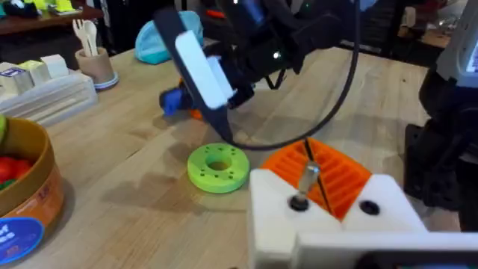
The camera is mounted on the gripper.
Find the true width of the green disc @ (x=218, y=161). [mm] 85 millimetres.
